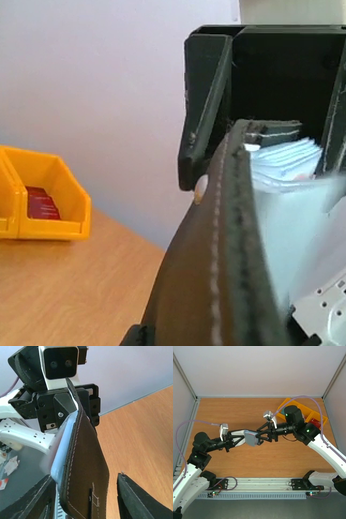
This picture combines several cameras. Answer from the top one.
Query: Is the spot at pixel (183, 198) further back in the scene than the spot at pixel (312, 40)? Answer yes or no.
Result: yes
Query: What's the as-the-crow-flies distance from the spot at pixel (120, 97) to the spot at pixel (71, 265)?
Result: Close to 33.6 centimetres.
Query: Ranking the spot at pixel (120, 97) and the spot at pixel (71, 265) by distance from the camera, which comes out farther?
Result: The spot at pixel (120, 97) is the farther one.
Query: please estimate depth for the spot at pixel (53, 209)
Result: Looks like 71.0 centimetres.
Query: What distance separates the spot at pixel (161, 243) from the spot at pixel (53, 209)?
Result: Around 23.7 centimetres.
Query: Say whether the spot at pixel (102, 30) is located less than 52 centimetres from the camera that shot this. Answer yes or no.
Result: no
Query: what is distance of the spot at pixel (161, 243) to the camera
Result: It's about 83.9 centimetres away.
